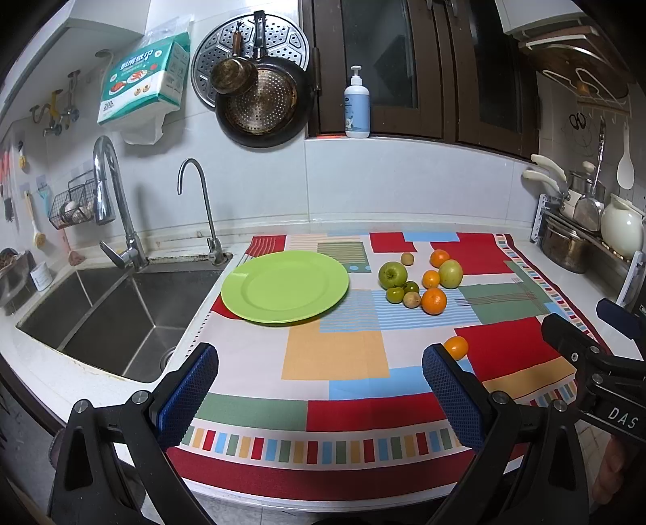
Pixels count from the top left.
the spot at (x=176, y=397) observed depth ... 6.7cm.
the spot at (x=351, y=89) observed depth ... 45.5cm.
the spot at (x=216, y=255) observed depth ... 54.5cm.
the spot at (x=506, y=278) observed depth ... 42.9cm.
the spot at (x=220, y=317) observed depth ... 35.8cm.
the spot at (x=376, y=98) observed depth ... 52.0cm.
